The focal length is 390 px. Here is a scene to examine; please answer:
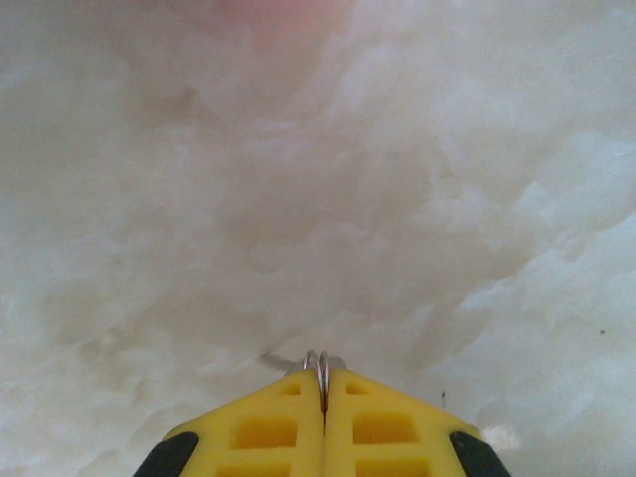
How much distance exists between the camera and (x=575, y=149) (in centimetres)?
11.8

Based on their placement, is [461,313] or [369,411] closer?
[369,411]

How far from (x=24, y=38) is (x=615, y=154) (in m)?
0.198

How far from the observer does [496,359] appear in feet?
0.405

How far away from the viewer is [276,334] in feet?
0.427

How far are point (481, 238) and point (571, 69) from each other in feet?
0.190

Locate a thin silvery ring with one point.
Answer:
[318, 361]

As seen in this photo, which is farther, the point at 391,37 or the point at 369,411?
the point at 391,37

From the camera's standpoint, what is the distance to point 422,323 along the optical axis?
0.125 metres

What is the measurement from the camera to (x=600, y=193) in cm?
11.8

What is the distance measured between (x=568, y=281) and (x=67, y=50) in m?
0.182

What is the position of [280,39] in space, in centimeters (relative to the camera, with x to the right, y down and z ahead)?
(-1.2, -6.6, 12.5)

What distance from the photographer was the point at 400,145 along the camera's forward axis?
123mm

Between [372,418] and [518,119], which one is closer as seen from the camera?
[372,418]

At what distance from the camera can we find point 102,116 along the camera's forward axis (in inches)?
5.23

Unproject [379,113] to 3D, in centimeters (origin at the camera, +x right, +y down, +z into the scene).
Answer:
(1.9, -4.1, 12.4)

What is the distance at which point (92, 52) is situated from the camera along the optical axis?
0.433ft
